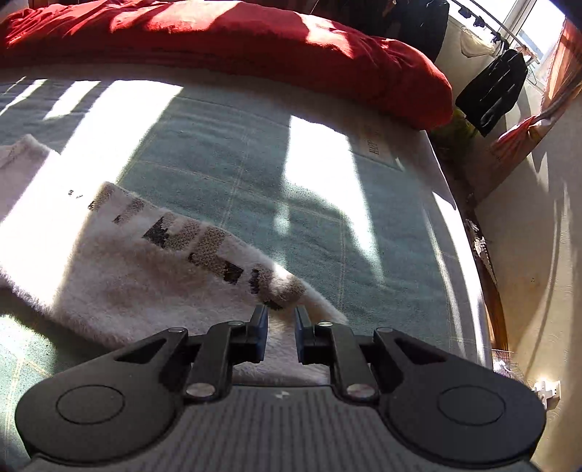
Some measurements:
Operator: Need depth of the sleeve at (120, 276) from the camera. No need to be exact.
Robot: 23 cm from the camera.
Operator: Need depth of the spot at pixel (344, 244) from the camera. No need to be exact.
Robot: 36 cm from the camera.
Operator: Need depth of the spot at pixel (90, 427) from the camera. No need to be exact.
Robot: 4 cm from the camera.
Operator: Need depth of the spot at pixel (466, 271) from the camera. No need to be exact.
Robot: 43 cm from the camera.
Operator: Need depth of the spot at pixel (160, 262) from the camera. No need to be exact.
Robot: 25 cm from the camera.
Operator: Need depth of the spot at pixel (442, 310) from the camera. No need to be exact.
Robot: 35 cm from the camera.
